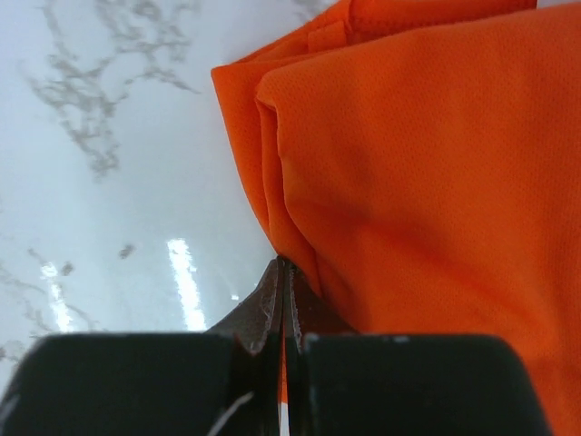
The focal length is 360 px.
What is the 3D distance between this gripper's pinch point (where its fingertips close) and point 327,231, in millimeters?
28

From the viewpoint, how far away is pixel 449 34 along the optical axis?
11.5 centimetres

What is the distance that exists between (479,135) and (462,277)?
0.05m

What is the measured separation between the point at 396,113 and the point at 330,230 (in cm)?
4.7

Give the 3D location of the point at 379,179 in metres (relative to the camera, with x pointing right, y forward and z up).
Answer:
(0.032, 0.124, 0.014)

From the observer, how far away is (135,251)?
6.08 inches

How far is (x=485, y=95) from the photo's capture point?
0.375 ft

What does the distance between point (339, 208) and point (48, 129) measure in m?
0.12

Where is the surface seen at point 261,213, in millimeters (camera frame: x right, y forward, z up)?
(-11, 143, 2)

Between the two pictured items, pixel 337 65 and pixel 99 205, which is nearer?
pixel 337 65

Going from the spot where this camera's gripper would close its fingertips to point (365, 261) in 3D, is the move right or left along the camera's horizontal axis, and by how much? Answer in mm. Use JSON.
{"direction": "right", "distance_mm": 30}

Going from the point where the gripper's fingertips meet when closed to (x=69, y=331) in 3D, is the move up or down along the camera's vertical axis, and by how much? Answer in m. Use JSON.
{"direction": "down", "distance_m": 0.031}

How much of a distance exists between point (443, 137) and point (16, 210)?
0.574 feet

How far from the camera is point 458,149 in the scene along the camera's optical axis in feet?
0.39

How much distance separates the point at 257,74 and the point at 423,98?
0.06 m

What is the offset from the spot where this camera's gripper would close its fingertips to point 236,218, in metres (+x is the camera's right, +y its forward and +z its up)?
(-0.020, 0.002, 0.021)

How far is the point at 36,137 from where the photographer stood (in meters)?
0.15

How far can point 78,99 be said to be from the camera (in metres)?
0.14

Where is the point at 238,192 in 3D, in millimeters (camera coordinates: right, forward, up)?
(-21, 149, 11)

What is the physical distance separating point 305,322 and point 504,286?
8.1 cm

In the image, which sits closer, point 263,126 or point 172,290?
point 263,126

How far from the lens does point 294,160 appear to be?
0.13 meters

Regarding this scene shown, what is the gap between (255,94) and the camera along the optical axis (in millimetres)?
131

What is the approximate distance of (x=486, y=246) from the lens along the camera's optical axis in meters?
0.12

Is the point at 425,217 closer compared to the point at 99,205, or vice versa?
the point at 425,217
